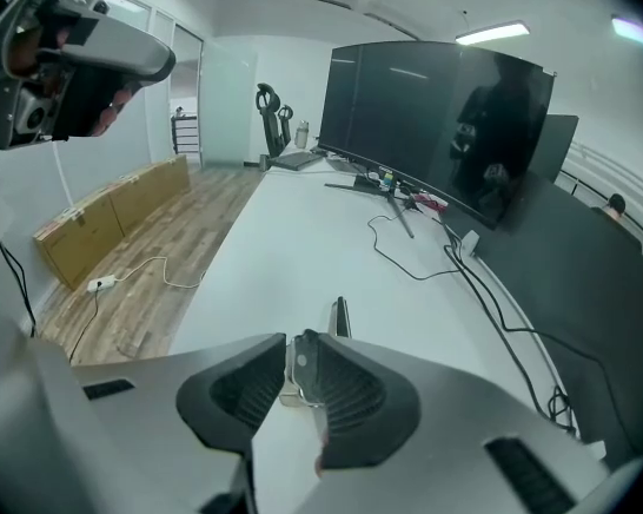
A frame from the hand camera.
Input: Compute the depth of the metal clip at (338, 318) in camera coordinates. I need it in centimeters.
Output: 19.2 cm
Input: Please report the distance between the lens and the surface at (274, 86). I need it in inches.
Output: 87.7 in
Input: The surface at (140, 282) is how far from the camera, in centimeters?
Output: 85.8 cm
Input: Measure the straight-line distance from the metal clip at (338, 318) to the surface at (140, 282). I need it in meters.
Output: 1.411 m
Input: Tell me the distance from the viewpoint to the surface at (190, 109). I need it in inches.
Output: 82.1 in
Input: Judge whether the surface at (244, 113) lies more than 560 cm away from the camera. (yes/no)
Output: no
